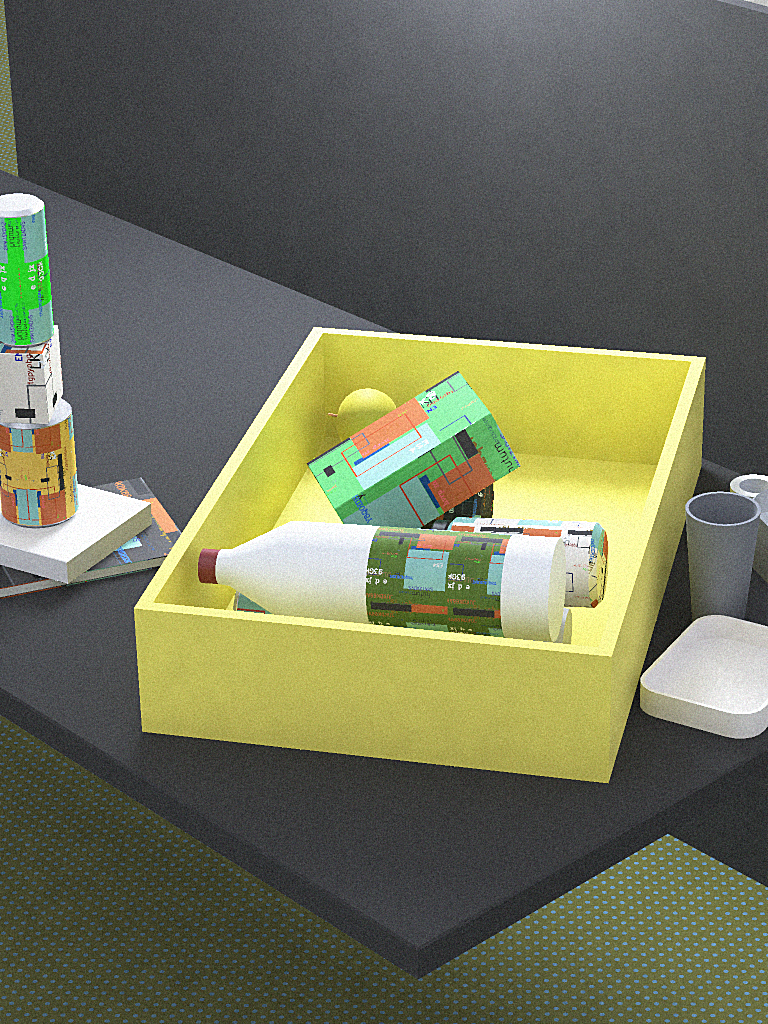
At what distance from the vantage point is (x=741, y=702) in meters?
2.348

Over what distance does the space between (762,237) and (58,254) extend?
2.885 ft

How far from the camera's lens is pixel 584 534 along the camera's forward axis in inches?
93.97

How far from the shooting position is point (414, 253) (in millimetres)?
3378

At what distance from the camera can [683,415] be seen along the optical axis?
2589mm

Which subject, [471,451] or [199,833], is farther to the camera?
[471,451]

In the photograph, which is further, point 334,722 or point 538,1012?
point 538,1012

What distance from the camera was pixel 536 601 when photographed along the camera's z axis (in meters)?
2.262

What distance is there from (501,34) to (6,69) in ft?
10.447

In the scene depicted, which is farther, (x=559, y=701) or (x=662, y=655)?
(x=662, y=655)

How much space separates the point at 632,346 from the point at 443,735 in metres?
0.989

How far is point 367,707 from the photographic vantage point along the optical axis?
2.264 meters

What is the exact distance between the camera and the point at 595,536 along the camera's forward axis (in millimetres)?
2387

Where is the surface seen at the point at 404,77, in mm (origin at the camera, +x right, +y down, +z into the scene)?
(25, -521, 3285)

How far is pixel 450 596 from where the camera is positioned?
227.9 cm

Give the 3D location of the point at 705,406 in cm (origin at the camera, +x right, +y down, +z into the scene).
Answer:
(36.3, -11.9, 308.8)

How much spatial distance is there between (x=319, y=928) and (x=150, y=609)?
103.6 centimetres
